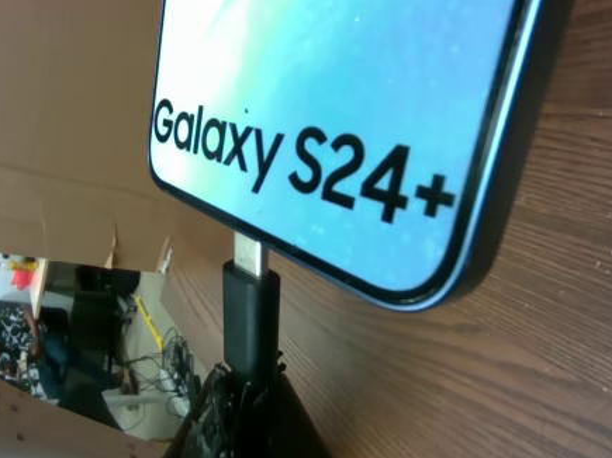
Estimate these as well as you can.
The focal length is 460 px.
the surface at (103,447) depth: 28.4 cm.
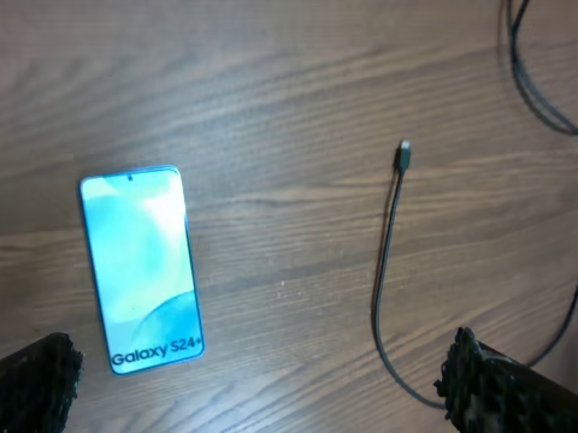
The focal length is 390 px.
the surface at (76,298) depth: 29.2 cm.
